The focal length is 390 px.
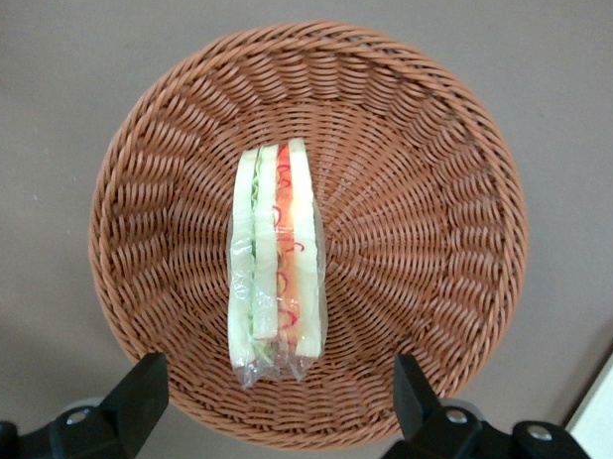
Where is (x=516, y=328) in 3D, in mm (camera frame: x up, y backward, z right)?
(-84, -320, 178)

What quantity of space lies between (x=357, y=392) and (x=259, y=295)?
15.4 cm

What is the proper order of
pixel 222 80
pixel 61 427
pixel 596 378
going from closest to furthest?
pixel 61 427 → pixel 222 80 → pixel 596 378

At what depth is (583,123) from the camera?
295 mm

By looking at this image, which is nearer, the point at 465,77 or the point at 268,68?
the point at 268,68

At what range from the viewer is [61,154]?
304mm

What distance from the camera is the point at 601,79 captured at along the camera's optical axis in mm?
290

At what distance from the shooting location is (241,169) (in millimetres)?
235

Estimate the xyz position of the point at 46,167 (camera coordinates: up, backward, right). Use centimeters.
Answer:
(4.9, -30.5, -20.5)

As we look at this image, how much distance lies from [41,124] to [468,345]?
36.1cm

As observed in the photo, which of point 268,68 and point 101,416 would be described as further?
point 268,68

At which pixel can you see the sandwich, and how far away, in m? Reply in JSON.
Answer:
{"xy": [274, 257], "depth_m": 0.201}

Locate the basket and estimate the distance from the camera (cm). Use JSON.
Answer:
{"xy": [418, 242], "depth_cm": 29.4}

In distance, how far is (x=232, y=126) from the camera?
0.29 metres

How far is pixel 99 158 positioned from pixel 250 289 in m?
0.19

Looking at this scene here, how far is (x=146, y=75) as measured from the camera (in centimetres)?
29.4

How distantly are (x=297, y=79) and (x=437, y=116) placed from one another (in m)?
0.10

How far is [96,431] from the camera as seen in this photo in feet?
0.33

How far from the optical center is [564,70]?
0.29 m
